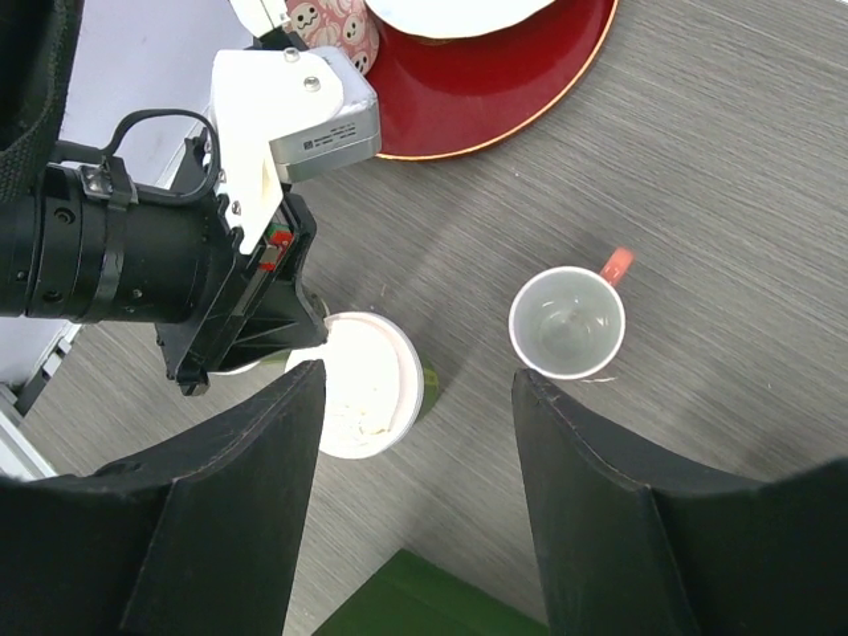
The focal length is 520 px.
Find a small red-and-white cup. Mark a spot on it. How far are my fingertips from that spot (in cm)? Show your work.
Where the fingertips would meet: at (416, 380), depth ~ 14.9 cm
Small red-and-white cup: at (569, 321), depth ~ 39.2 cm
Forward = object depth - fingertip depth = 39.2 - 14.9 = 24.3 cm
Right of the fingertips ~ 11.1 cm
Down from the fingertips ~ -1.5 cm
Distance = sqrt(forward**2 + right**2 + down**2) = sqrt(24.3**2 + 11.1**2 + (-1.5)**2) = 26.8 cm
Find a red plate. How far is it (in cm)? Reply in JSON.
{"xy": [490, 80], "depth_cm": 43.4}
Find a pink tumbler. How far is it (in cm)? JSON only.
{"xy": [323, 27], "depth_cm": 39.0}
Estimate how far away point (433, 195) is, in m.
0.439
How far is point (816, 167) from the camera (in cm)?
36.7
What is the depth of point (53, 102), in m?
0.152
